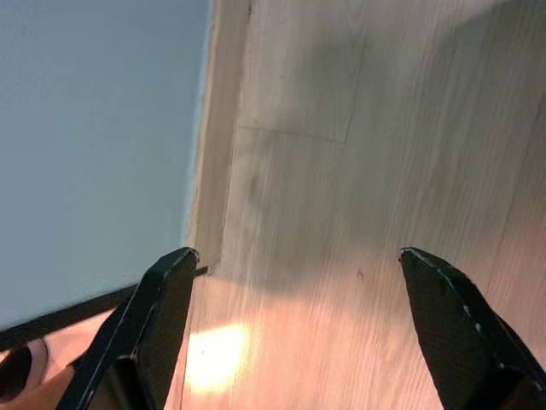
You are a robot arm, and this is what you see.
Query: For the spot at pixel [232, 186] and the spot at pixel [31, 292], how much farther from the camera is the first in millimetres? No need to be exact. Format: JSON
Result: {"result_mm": 189}
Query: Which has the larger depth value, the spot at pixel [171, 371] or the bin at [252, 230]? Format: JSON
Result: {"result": null}
